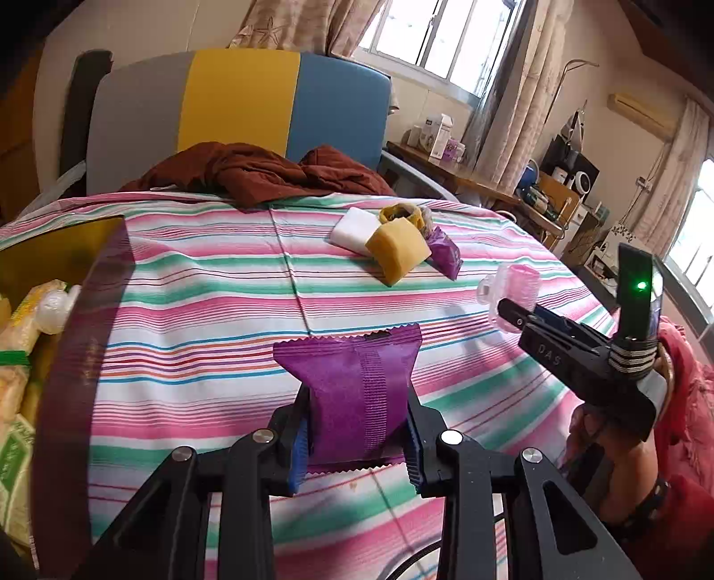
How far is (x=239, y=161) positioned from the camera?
31.6 centimetres

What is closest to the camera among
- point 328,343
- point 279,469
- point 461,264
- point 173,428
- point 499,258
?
point 279,469

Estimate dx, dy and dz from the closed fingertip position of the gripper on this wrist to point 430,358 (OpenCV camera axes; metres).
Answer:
(0.062, 0.004, 0.087)

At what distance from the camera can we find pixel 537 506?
4.3 cm

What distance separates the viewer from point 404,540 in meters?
0.11

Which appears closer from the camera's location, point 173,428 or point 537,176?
point 173,428

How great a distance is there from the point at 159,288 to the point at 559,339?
0.32 meters

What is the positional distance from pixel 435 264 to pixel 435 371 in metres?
0.19

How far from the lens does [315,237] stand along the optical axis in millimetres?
316

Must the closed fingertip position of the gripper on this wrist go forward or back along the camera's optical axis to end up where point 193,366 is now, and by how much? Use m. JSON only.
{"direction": "forward", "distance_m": 0.025}

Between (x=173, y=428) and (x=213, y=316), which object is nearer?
(x=173, y=428)

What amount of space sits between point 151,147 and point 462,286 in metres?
0.97

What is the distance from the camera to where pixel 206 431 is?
0.418 feet

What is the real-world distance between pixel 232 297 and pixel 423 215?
0.26 metres

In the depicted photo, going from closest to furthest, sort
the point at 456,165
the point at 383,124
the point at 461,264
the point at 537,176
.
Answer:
the point at 461,264, the point at 383,124, the point at 456,165, the point at 537,176

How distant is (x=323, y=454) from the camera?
0.296 ft

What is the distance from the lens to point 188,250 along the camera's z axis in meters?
0.24

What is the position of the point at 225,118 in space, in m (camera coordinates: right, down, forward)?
(-0.415, -0.618, 0.642)

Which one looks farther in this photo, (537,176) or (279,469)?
(537,176)

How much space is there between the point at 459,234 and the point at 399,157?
95.3cm

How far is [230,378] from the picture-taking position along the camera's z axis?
15.7 cm

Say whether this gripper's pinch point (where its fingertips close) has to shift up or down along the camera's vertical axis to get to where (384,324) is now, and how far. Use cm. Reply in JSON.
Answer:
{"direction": "up", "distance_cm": 2.4}

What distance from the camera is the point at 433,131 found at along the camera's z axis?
1.06m

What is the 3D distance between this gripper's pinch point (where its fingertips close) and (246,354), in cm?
8.5

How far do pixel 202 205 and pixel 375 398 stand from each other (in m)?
0.36

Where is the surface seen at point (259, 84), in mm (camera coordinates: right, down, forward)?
(-310, -738, 620)

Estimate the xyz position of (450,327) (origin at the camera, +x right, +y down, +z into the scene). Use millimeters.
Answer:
(94, 16, 258)
